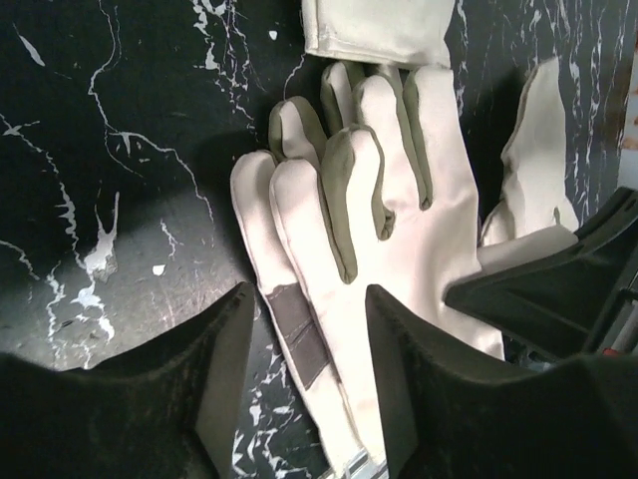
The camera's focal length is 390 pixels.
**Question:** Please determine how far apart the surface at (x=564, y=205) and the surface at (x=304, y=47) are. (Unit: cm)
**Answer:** 36.6 cm.

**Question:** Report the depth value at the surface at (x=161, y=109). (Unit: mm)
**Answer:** 167 mm.

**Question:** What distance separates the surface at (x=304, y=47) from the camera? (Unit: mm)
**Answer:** 203 mm.

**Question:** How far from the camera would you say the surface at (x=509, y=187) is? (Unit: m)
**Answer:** 0.313 m.

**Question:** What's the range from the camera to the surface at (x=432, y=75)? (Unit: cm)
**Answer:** 21.7 cm.

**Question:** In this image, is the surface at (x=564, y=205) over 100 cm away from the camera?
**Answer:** No.

